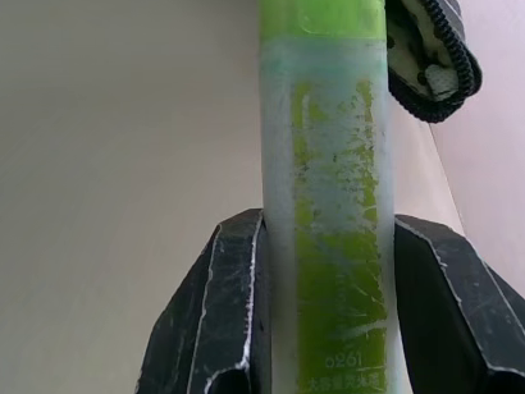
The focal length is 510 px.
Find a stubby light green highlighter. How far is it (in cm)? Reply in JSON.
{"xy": [324, 73], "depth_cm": 8.9}
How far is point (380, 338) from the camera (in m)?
0.09
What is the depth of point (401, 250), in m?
0.09
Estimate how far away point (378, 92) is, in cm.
9.0
